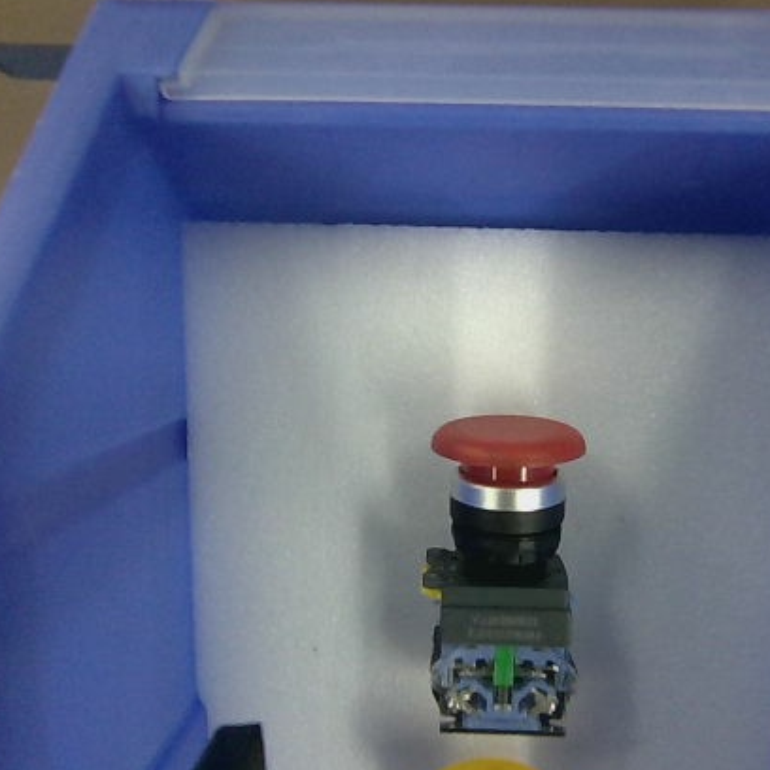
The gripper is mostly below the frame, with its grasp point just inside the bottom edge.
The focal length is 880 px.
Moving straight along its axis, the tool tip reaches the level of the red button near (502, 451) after 0.053m.
